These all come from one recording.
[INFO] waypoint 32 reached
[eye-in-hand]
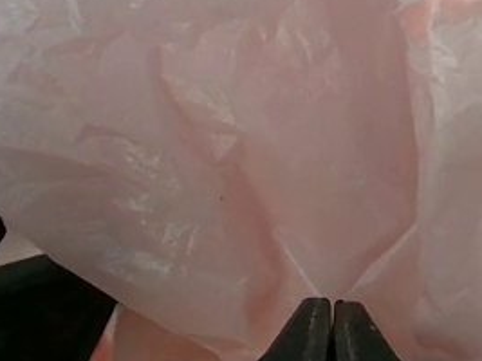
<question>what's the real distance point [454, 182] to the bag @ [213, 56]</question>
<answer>2.4 in</answer>
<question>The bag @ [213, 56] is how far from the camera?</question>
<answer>5.9 in</answer>
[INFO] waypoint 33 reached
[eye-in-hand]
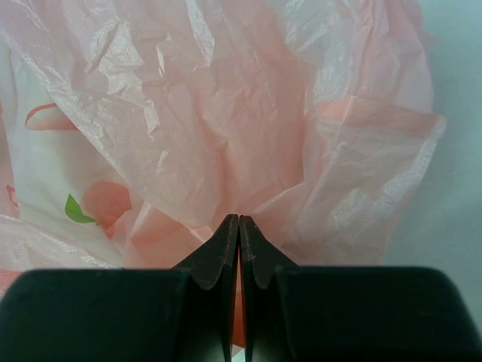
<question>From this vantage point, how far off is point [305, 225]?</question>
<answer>5.8 in</answer>
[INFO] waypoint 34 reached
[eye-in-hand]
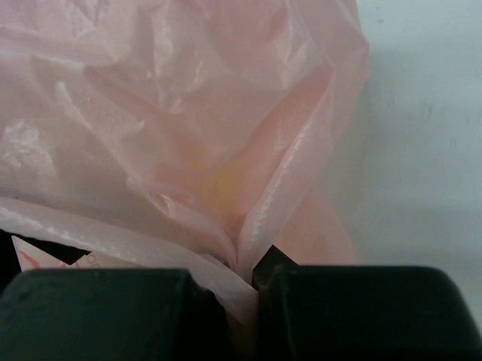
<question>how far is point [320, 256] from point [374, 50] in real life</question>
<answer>6.2 in</answer>
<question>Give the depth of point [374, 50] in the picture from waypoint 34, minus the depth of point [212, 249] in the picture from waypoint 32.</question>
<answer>2.8 in</answer>
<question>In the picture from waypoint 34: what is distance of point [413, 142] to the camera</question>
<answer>7.9 in</answer>
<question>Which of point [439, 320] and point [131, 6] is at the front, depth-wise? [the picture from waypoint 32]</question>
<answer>Point [439, 320]</answer>
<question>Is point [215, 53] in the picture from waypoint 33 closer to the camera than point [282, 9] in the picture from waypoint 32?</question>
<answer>No</answer>
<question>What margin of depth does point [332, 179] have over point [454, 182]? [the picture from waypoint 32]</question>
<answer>1.4 in</answer>
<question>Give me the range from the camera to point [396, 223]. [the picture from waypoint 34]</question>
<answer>7.7 in</answer>
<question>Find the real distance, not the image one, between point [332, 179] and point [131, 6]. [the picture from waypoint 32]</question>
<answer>2.1 in</answer>
